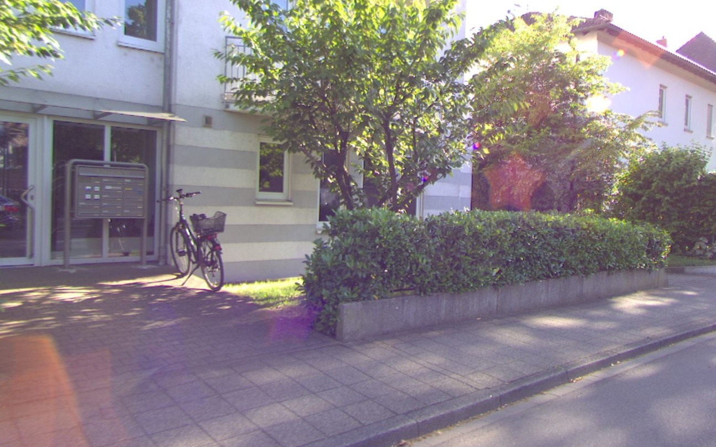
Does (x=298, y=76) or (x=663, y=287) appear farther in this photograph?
(x=663, y=287)

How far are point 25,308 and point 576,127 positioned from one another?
15.1 meters

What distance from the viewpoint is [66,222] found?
930 cm

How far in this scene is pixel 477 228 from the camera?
254 inches

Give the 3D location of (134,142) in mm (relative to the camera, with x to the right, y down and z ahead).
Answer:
(-4200, -1473, 10330)

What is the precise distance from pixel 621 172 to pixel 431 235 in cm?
1321

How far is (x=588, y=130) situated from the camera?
629 inches

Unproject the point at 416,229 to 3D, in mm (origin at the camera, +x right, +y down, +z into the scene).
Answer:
(619, 58, 5803)

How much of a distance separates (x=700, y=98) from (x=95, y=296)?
2581cm

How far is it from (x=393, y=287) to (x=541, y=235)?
7.90 ft

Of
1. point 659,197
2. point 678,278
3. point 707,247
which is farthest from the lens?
point 659,197

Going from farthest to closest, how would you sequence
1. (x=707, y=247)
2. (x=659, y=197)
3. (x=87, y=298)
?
(x=659, y=197)
(x=707, y=247)
(x=87, y=298)

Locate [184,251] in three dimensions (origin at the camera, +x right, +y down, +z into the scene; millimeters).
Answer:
(-2298, 355, 7311)

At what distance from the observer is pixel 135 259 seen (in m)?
8.76

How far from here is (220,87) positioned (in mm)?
8911

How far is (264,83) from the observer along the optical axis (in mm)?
6695

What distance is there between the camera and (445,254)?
6219 mm

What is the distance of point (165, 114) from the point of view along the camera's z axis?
817cm

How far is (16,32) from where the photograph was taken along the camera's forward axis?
3670 millimetres

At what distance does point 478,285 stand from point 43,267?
19.3 ft

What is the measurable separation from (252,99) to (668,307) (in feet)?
21.8

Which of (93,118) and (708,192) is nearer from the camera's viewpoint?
(93,118)
